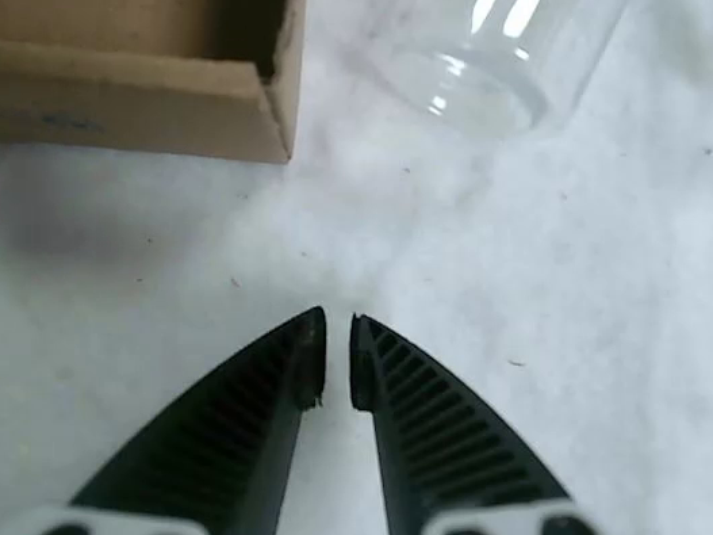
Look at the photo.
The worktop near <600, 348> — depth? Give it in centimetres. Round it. about 15cm
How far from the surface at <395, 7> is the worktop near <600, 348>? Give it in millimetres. about 101mm
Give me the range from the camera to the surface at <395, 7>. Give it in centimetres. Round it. about 16cm
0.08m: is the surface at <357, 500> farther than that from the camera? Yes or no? yes
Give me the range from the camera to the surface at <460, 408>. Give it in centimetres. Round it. about 11cm
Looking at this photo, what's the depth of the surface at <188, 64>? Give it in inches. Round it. about 4in
